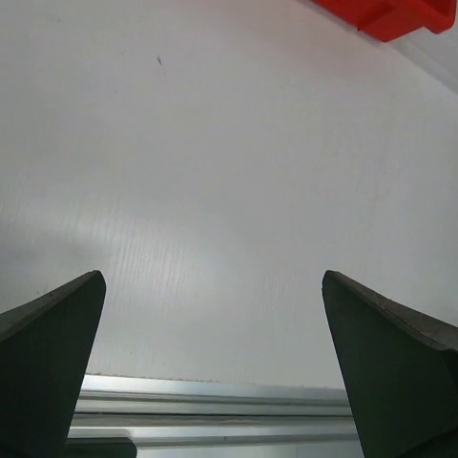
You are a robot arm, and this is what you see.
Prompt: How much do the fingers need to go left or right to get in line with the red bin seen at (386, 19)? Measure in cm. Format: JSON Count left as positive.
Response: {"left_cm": -20}

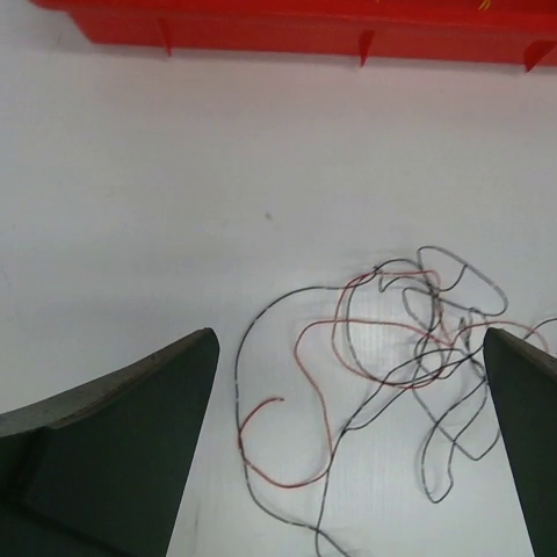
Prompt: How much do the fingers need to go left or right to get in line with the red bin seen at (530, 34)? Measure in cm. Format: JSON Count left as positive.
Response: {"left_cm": -14}

